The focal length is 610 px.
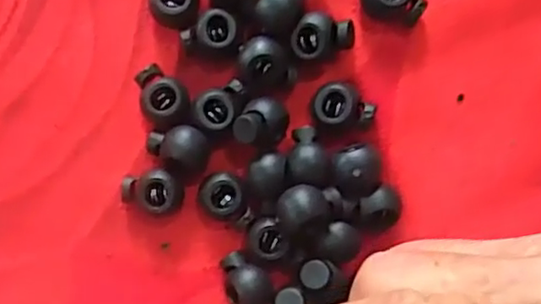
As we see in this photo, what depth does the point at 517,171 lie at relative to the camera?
0.204 metres

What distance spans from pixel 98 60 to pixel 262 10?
0.055m

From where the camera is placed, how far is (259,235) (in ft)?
0.633

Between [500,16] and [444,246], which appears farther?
[500,16]

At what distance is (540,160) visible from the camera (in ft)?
0.671

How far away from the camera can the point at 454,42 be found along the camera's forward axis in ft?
0.667

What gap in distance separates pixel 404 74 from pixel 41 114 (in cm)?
11.6

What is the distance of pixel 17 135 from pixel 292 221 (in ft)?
0.306

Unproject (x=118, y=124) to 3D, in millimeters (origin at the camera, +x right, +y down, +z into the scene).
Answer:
(-50, -9, 198)

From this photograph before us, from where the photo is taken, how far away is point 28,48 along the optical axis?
0.195 m

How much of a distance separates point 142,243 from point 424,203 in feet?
0.296

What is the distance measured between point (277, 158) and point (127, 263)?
2.38 inches

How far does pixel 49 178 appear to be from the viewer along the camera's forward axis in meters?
0.194

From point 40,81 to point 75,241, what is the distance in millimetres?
54

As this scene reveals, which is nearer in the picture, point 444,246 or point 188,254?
point 444,246

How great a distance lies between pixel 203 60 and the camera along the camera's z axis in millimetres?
202

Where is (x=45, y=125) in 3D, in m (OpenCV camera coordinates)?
(-0.074, -0.009, 0.194)

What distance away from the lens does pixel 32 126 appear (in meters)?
0.194

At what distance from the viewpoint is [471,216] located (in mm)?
201

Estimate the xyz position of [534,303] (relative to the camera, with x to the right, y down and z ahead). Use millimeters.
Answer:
(55, 33, 140)
